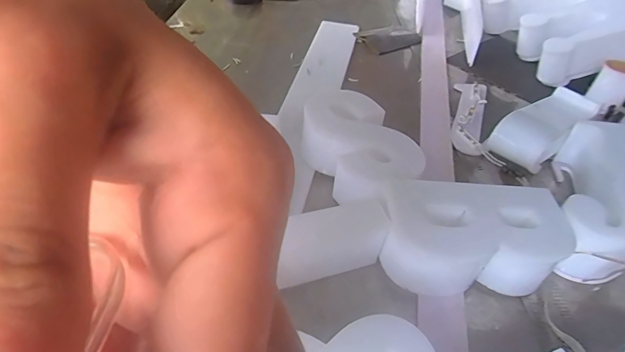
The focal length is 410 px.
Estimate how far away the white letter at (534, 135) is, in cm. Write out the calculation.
Edge pixels: (506, 158), (574, 91)
Actual size ≈ 8.6 cm
Size in pixels = √((574 - 506)² + (158 - 91)²) = 95 px
Distance from the camera = focal length × actual size / size in pixels = 410 × 8.6 / 95 = 37.1 cm
